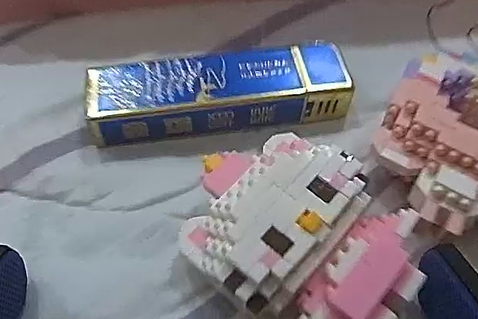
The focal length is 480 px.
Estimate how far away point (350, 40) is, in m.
0.16
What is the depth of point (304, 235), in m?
0.09
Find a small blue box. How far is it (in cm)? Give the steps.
Location: (286, 86)
Edges: (86, 107), (350, 78)
Size in the image = √((350 - 86)² + (107 - 78)²) = 266 px
Actual size ≈ 7.5 cm
Depth = focal length × actual size / size in the image = 480 × 7.5 / 266 = 13.5 cm
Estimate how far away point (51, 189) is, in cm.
12.5
